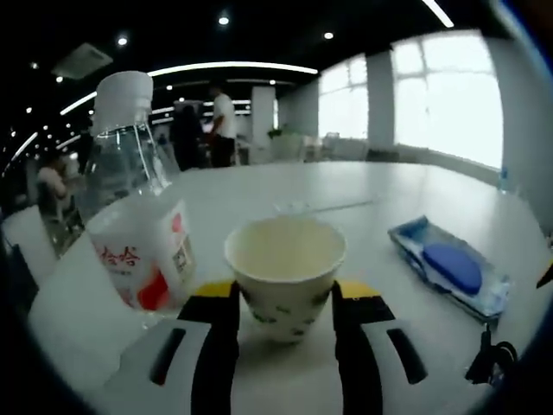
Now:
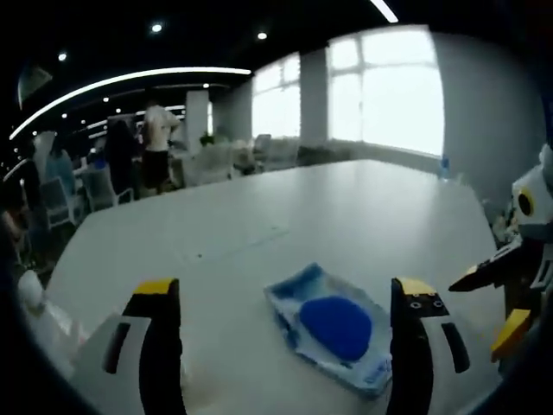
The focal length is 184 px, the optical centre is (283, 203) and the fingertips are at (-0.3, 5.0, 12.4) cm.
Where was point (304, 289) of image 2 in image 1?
[419, 234]
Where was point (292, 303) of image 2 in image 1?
[412, 243]
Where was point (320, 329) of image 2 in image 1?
[445, 266]
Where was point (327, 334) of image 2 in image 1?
[450, 269]
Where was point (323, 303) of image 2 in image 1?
[439, 246]
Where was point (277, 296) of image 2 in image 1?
[400, 236]
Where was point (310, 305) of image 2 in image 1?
[429, 247]
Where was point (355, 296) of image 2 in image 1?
[461, 247]
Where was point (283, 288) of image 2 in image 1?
[404, 230]
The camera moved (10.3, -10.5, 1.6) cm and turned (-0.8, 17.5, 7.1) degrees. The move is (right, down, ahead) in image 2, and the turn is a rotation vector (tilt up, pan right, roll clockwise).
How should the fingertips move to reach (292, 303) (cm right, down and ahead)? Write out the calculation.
Same point in image 1: (412, 243)
Lens distortion: too large to triangulate
Depth by eye ~ 23.1 cm
Right of the camera ~ 1.2 cm
Down from the camera ~ 14.0 cm
From the fingertips = (right, down, depth) - fingertips = (1.2, 14.0, 23.1) - (-0.3, 5.0, 12.4) = (1.5, 9.0, 10.7) cm
Between the fingers? no
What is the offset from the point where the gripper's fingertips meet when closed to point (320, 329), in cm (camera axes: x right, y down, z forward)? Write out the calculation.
Same point in image 1: (445, 266)
Lens distortion: too large to triangulate
Depth by eye ~ 18.6 cm
Right of the camera ~ 4.6 cm
Down from the camera ~ 15.8 cm
From the fingertips = (right, down, depth) - fingertips = (4.6, 15.8, 18.6) - (-0.3, 5.0, 12.4) = (4.9, 10.8, 6.2) cm
Between the fingers? no
